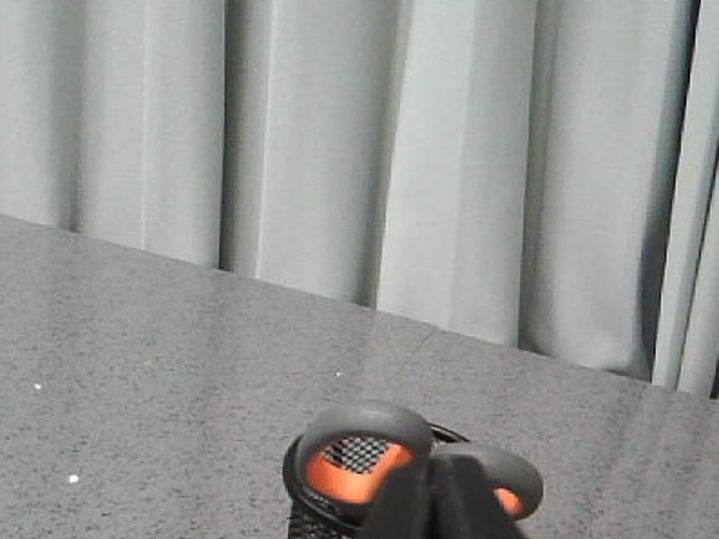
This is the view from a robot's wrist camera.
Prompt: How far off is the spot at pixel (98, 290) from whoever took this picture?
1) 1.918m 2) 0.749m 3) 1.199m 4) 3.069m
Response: 2) 0.749m

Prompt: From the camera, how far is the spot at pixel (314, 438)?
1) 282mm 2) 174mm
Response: 1) 282mm

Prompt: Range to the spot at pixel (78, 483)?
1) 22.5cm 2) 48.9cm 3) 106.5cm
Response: 2) 48.9cm

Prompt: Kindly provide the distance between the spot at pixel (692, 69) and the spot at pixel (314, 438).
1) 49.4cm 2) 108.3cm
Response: 1) 49.4cm

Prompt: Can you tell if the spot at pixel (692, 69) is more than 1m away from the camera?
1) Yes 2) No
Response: 2) No

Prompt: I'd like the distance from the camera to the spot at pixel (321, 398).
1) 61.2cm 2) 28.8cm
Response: 1) 61.2cm

